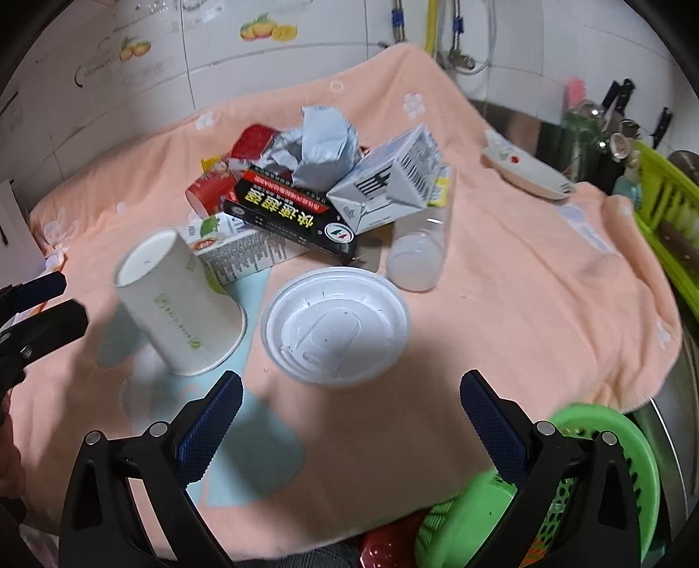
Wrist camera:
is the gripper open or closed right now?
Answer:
it's open
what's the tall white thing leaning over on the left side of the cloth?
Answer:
it looks like a white paper cup turned upside down, with a small green print on it.
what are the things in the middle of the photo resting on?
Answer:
they're on a peach-pink cloth with some light blue patches.
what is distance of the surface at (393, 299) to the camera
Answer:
17.9 cm
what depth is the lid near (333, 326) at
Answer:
17.6 cm
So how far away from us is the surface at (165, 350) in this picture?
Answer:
14.4 cm
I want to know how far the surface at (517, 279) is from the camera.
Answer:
19.9 cm
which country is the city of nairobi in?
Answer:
nairobi is in kenya.
